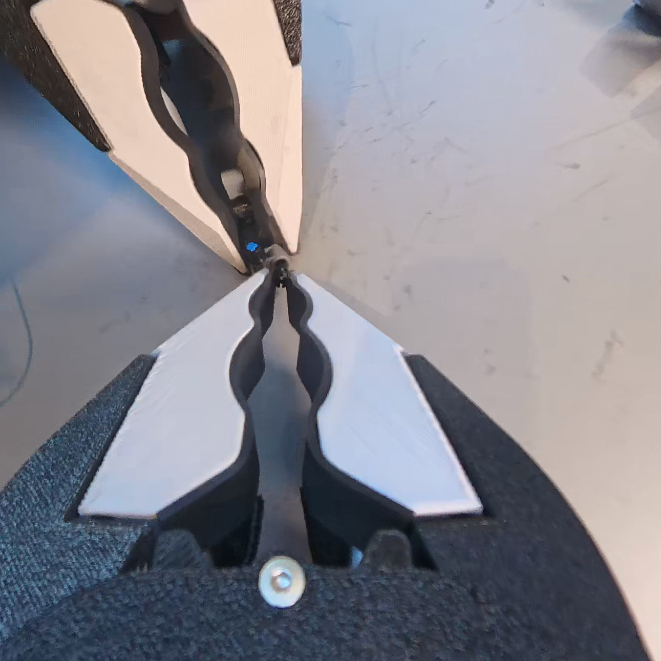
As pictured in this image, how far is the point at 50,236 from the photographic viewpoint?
18.3 centimetres

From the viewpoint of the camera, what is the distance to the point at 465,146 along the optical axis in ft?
0.559

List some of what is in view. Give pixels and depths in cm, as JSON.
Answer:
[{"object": "pale tabletop", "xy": [540, 195], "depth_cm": 16.3}]

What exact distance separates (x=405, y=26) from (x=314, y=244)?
11.2 centimetres

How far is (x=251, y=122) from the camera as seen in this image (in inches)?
5.09

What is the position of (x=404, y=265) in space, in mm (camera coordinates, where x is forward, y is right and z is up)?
(162, 27, 25)

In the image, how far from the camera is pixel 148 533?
5.9 cm

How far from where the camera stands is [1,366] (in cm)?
17.1

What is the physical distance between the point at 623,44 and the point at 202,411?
212 millimetres

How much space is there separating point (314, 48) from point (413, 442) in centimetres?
19.1

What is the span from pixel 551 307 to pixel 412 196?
0.213 feet

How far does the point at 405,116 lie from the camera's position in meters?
0.176

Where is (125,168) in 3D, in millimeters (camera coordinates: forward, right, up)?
(131, -70, 55)

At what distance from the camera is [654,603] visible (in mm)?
132

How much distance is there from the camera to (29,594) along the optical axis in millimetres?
51
